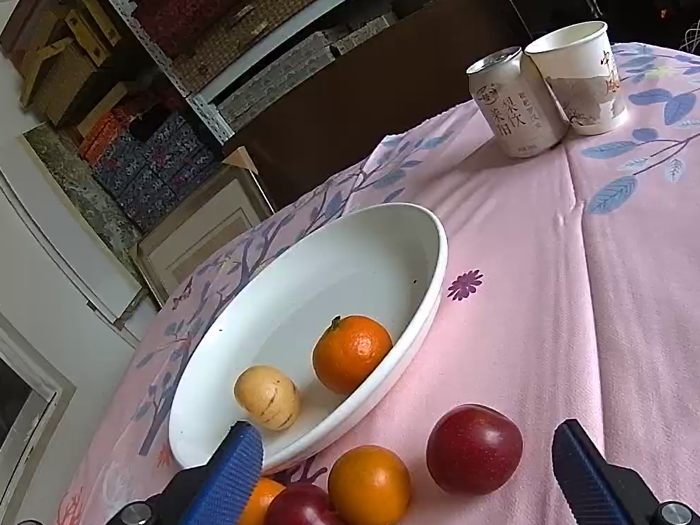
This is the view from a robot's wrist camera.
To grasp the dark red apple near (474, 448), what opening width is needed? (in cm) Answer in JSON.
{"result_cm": 3.7}
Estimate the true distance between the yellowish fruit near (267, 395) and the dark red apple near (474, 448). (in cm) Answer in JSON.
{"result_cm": 14.4}
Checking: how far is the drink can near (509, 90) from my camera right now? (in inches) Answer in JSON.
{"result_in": 12.3}
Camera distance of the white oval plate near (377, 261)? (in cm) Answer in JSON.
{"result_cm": 35.1}
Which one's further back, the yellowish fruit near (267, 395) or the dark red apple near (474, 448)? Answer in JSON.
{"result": "yellowish fruit"}
